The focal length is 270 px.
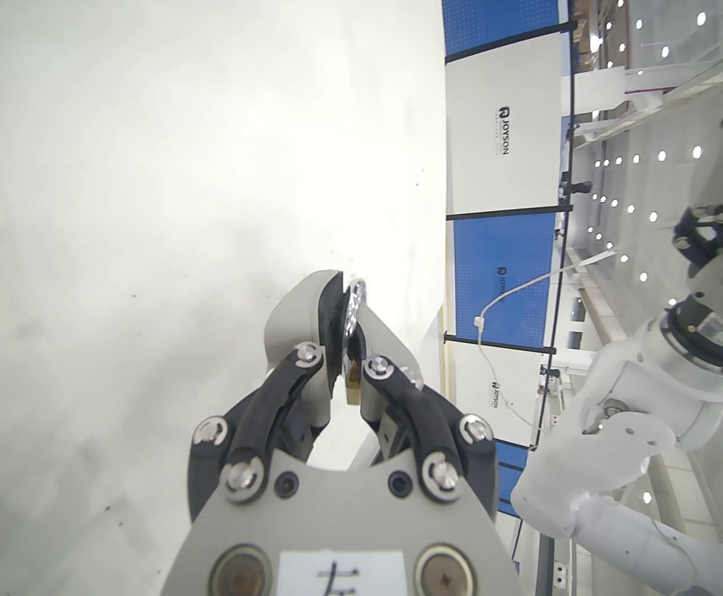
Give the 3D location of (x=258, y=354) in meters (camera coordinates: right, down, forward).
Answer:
(-0.053, 0.032, 0.153)

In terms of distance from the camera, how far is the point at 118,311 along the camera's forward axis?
3.72 inches

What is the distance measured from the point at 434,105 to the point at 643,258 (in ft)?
23.032

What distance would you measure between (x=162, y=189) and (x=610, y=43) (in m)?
6.949

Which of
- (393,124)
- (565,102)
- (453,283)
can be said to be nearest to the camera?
(393,124)

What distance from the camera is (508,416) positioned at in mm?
3574

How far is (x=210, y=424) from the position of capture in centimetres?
7.2

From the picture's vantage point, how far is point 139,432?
0.341 feet

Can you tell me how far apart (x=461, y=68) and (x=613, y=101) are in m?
2.744

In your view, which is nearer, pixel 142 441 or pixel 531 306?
pixel 142 441

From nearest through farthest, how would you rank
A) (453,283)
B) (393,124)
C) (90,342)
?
(90,342), (393,124), (453,283)

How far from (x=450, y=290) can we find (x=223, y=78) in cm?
346.5

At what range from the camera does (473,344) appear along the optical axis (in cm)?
347.0

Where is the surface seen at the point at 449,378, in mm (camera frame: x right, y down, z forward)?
(1431, 1164, 3880)

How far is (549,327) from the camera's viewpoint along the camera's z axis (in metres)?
2.850

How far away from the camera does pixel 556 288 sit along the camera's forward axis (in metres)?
2.731

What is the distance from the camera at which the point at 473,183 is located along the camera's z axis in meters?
2.757

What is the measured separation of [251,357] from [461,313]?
3.544 m

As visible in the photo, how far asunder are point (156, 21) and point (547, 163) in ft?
10.269

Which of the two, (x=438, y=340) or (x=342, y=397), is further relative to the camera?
(x=438, y=340)

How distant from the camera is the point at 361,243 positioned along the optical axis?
24.2 cm

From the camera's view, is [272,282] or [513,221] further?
[513,221]

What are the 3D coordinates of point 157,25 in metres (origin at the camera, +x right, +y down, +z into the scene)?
(-0.074, -0.105, 0.092)
